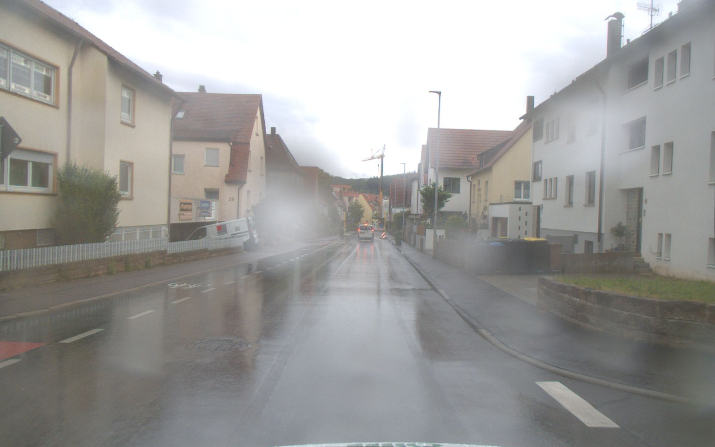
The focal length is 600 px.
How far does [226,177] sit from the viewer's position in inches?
1661

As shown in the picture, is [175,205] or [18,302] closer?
[18,302]

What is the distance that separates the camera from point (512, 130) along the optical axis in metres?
50.2

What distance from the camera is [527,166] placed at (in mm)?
40700

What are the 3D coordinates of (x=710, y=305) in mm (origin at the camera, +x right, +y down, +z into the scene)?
(3926, 918, 6796)

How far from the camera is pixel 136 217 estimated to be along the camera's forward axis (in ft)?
81.3

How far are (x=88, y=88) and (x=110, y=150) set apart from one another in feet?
7.40

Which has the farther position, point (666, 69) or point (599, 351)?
point (666, 69)

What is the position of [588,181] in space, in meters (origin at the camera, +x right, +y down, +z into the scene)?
(9.08, -1.48, 24.22)

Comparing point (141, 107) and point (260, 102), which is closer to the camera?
point (141, 107)

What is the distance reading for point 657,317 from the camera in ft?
24.1

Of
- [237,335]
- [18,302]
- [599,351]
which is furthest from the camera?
[18,302]

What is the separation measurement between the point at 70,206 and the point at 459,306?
48.2 feet

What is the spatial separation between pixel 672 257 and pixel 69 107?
20415 millimetres

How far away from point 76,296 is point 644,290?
31.9 feet

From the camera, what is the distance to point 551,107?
29.7 metres

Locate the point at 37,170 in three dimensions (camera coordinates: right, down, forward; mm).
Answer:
(-11120, -1590, 20489)

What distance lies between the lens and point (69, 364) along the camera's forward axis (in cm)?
2144

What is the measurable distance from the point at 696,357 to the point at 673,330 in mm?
537

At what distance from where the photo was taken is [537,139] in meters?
32.4

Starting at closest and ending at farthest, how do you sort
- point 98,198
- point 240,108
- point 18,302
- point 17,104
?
point 18,302
point 17,104
point 98,198
point 240,108

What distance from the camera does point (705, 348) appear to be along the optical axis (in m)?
6.82

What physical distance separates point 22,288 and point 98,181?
8.90 m
